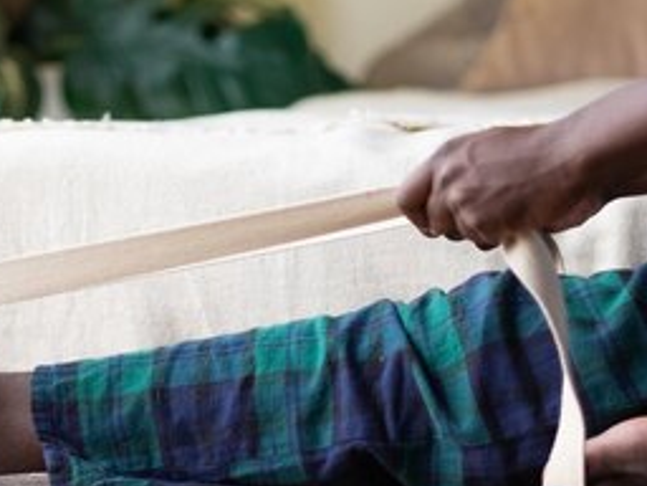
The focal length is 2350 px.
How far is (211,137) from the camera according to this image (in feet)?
6.26

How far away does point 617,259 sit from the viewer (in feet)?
5.97

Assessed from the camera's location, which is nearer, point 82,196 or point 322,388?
point 322,388

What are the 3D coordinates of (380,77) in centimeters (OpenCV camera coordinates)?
(9, -26, 364)

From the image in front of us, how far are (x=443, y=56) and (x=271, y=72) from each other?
11.7 inches

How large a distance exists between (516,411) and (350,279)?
1.03 feet

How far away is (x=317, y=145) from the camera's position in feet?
6.14

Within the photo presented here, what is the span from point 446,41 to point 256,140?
176 cm

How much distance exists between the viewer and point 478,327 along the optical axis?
1565mm

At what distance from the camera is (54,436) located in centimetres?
162

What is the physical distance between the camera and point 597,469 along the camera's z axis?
1.52m

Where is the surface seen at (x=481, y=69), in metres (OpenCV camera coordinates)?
(0.22, -0.24, 3.30)

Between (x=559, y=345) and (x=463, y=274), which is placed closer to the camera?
(x=559, y=345)

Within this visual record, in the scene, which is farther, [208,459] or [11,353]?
[11,353]

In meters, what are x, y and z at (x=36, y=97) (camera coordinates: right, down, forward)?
(-0.47, -0.24, 3.86)

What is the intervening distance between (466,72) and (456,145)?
210cm

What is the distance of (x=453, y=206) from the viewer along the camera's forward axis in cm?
142

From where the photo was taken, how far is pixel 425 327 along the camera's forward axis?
5.20 ft

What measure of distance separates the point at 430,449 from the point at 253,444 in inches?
4.8

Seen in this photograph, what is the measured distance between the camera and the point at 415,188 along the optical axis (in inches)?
55.9

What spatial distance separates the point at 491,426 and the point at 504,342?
6 centimetres
